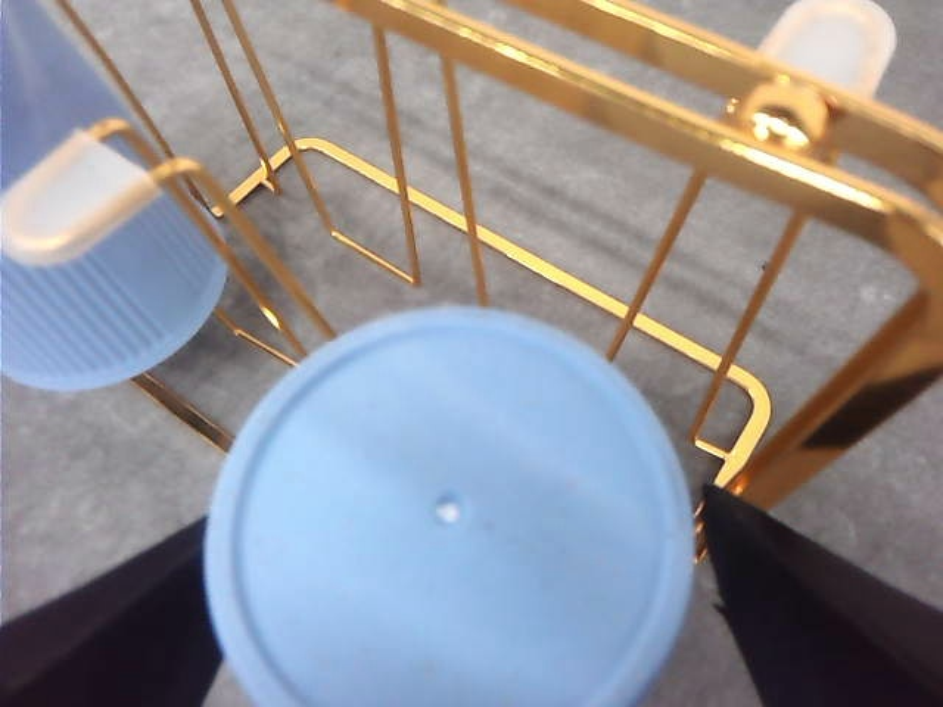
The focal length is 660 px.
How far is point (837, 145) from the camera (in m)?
0.091
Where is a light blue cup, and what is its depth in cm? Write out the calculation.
Pixel: (450, 514)
Edge pixels: (211, 507), (690, 507)
Apparent size = 690 - 211 = 479 px
Real size ≈ 6.0 cm
Distance from the camera = focal length * real size / apparent size = 660 * 6.0 / 479 = 8.3 cm
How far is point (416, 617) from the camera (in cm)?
7.8
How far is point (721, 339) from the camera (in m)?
0.245
